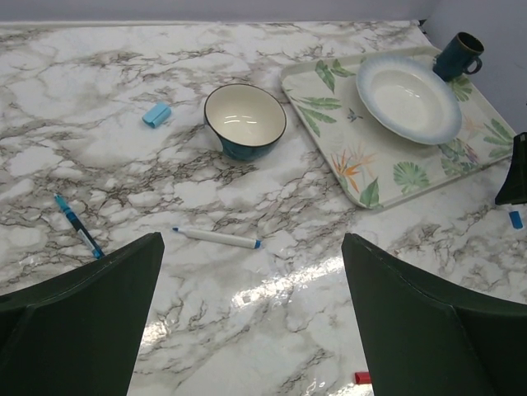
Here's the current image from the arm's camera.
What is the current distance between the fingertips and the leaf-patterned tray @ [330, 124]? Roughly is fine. Estimated at 45 centimeters.
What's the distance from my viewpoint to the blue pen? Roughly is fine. 38 centimeters from the camera.
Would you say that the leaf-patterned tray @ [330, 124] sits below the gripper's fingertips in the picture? No.
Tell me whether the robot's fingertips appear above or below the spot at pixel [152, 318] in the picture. The robot's fingertips appear above the spot at pixel [152, 318] in the picture.
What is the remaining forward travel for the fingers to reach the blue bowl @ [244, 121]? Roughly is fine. I'd say 32 centimeters.
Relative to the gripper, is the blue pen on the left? Yes.
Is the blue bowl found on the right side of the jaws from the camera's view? No.
